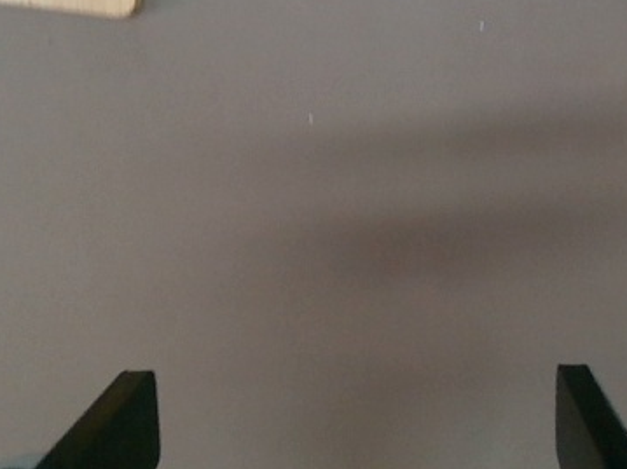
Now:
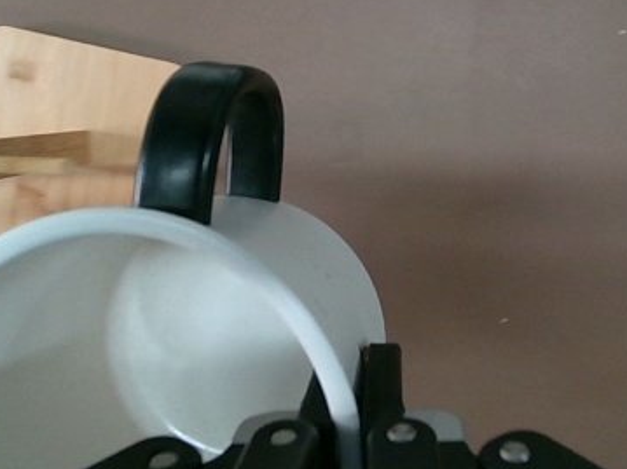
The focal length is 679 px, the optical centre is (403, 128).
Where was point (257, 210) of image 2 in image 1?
moved
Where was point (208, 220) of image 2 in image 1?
moved
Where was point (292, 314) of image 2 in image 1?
moved
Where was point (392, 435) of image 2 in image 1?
on the gripper
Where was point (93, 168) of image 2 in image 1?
out of view
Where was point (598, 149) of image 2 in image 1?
out of view
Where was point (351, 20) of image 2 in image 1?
out of view
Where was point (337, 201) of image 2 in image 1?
out of view
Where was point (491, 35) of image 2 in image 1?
out of view
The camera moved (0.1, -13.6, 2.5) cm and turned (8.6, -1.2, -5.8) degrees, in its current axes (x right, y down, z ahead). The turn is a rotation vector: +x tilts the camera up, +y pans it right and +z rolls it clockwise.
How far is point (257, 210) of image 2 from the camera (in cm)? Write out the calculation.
Match in image 1: it moved, so can't triangulate
Depth ~ 16.4 cm
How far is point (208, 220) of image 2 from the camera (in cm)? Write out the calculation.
Match in image 1: it moved, so can't triangulate
Depth ~ 13.6 cm
